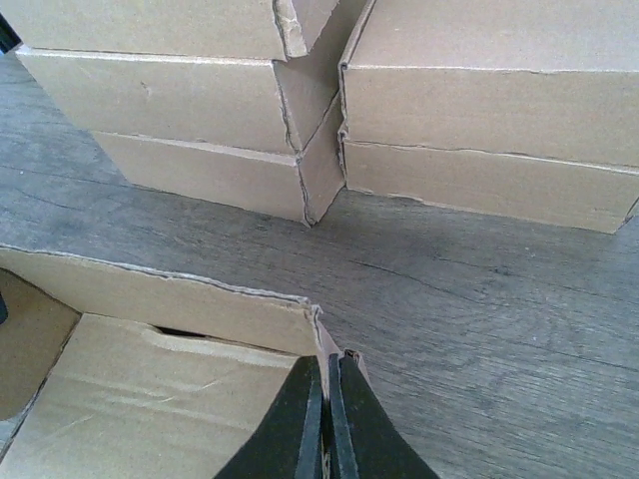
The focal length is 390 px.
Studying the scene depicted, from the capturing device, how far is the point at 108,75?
0.23 m

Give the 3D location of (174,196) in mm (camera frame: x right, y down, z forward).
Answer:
(-122, -37, 329)

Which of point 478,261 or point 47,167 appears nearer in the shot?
point 478,261

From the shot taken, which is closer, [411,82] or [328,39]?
[411,82]

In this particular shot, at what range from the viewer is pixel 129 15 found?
19.7 cm

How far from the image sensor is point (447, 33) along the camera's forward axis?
0.716 ft

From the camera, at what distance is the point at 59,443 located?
0.468 ft

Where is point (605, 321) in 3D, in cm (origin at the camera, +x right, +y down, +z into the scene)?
(16.1, 4.6, 21.5)

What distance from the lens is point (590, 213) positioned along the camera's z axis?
0.782ft

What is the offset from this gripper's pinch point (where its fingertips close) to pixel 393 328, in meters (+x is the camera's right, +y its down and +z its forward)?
(0.044, 0.019, 0.137)

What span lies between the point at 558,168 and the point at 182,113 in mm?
227

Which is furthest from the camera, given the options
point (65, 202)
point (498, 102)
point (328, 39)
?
point (65, 202)

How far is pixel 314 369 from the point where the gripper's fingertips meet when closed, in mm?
12

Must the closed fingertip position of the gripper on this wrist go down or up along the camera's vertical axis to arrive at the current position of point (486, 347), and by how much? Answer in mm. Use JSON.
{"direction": "down", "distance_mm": 26}

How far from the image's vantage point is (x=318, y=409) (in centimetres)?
7.0

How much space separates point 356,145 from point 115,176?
0.23 m

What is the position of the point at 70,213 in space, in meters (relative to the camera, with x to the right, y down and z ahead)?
(-0.216, -0.023, 0.338)

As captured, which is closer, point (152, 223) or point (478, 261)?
point (478, 261)

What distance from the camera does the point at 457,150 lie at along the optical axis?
23.8cm

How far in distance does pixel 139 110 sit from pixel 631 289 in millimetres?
320

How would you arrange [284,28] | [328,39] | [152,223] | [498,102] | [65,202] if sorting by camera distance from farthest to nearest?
[65,202]
[152,223]
[328,39]
[498,102]
[284,28]

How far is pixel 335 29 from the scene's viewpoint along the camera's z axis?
0.787ft

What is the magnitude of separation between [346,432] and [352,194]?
24.7 cm

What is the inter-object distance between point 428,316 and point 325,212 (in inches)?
4.25

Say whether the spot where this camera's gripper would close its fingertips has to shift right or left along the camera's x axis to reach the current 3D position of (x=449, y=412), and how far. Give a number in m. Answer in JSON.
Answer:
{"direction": "right", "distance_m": 0.067}

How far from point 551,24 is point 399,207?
0.449 feet

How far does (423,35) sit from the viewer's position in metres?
0.22
